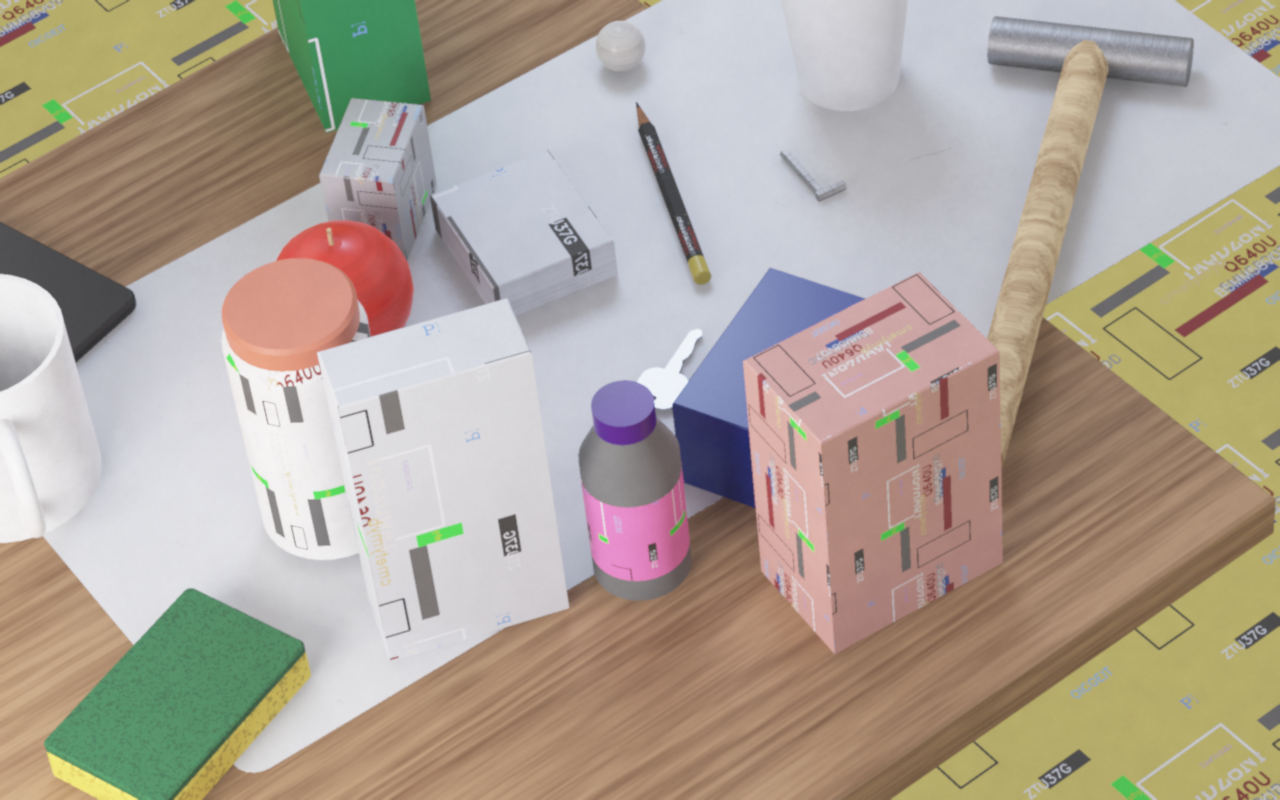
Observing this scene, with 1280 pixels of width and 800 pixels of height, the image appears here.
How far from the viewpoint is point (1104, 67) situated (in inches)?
78.25

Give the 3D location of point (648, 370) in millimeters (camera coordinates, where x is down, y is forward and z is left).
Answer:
(-15, 1879, -4)

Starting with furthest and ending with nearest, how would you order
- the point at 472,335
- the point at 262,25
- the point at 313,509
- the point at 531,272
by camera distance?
the point at 262,25
the point at 531,272
the point at 313,509
the point at 472,335

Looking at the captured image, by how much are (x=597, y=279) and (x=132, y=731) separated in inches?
14.78

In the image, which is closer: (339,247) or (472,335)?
(472,335)

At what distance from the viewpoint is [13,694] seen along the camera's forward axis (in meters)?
1.77

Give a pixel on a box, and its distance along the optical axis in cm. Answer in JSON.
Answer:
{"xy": [447, 477], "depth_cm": 168.6}

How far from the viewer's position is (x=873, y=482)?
167.6cm

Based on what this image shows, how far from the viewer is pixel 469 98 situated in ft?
6.70

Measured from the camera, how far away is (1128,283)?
10.460 ft

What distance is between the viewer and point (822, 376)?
5.461 ft

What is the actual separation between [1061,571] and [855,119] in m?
0.34

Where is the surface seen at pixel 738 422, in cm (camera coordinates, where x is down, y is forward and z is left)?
(1.1, 177.4, -4.8)

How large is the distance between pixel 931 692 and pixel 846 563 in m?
0.08

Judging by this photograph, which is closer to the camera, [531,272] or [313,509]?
[313,509]

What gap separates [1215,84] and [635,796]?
1.858 feet

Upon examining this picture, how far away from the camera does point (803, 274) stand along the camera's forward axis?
6.311 feet

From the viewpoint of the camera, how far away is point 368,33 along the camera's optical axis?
1.99 meters
